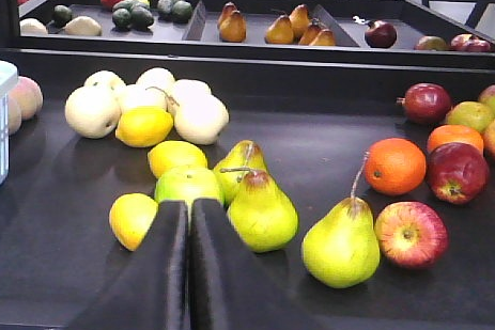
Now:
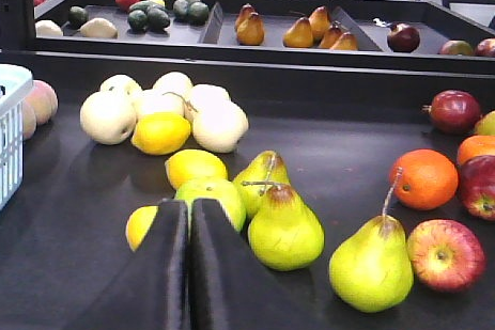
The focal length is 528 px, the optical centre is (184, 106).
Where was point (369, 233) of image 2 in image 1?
[338, 214]
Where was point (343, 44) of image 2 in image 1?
[322, 40]
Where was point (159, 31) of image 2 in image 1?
[143, 29]
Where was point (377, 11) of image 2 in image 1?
[356, 9]
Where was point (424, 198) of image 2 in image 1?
[395, 183]
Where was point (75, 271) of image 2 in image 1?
[61, 256]
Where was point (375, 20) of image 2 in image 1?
[354, 18]
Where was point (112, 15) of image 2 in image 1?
[97, 14]
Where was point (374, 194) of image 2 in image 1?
[347, 181]
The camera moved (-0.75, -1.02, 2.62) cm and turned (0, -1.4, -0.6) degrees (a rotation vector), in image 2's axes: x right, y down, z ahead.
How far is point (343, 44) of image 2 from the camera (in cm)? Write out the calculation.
Same point in image 1: (322, 40)
Lens distortion: small
Corrected for the turn = (322, 40) rotated by (0, 1.4, 0.6) degrees = (337, 41)
Parallax in x = 337 − 343 = -6 px, too small to triangulate
Depth by eye ≈ 118.4 cm
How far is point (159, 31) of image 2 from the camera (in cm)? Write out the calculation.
Same point in image 1: (143, 29)
Lens distortion: small
Corrected for the turn = (143, 29) rotated by (0, 1.4, 0.6) degrees = (157, 29)
Parallax in x = 157 − 159 = -2 px, too small to triangulate
Depth by eye ≈ 151.1 cm
